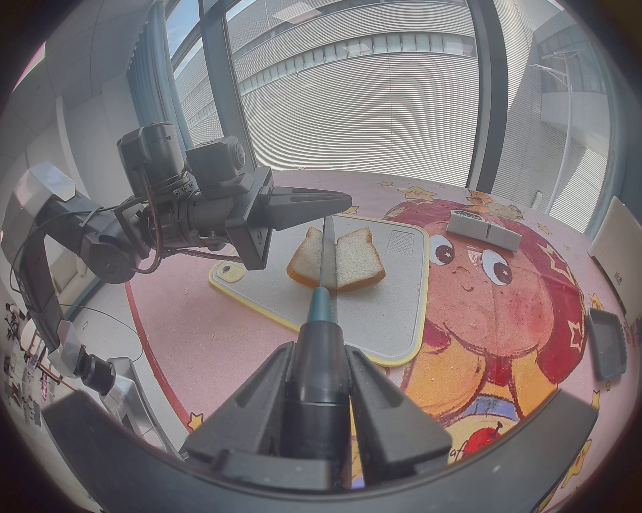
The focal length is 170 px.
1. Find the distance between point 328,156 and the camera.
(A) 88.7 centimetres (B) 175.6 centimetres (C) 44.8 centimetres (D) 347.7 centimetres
A
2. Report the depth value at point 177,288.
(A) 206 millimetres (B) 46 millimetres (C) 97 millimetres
A
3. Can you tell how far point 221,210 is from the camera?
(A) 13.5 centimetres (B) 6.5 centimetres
A
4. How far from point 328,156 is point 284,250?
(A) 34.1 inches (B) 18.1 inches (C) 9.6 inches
A
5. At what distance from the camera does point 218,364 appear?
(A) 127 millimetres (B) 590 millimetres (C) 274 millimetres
A
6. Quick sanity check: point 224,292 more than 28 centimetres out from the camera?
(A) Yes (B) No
B
